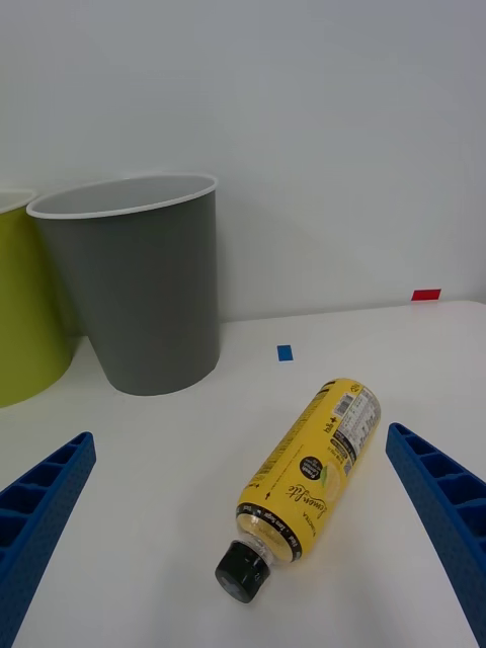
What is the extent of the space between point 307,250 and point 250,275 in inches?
3.63

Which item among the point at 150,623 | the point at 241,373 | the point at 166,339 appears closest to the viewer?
the point at 150,623

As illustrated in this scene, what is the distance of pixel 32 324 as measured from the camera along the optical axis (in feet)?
1.569

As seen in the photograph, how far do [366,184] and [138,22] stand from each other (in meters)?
0.338

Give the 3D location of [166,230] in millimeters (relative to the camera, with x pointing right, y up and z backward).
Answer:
(-69, 93, -383)

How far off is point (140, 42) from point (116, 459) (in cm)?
46.5

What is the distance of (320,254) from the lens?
59.3 cm

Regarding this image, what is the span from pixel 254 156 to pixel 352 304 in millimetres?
274

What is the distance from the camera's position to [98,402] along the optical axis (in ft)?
1.603

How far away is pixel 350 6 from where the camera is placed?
440mm

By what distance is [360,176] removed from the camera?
0.536m

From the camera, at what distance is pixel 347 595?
0.904 feet

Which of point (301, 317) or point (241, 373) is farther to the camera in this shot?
point (301, 317)

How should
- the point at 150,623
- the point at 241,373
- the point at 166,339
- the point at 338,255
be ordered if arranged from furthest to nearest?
the point at 338,255 → the point at 241,373 → the point at 166,339 → the point at 150,623

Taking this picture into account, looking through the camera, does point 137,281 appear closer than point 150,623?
No

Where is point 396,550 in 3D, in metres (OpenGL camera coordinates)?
(0.120, -0.170, -0.300)

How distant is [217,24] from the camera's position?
1.462 feet

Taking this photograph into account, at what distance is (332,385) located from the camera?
0.382m

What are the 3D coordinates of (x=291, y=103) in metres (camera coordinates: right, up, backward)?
(0.065, 0.276, -0.488)

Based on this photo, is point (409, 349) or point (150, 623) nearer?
point (150, 623)

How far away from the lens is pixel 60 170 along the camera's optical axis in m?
0.522

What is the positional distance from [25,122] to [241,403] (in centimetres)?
43.9

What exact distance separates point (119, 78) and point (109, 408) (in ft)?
1.295
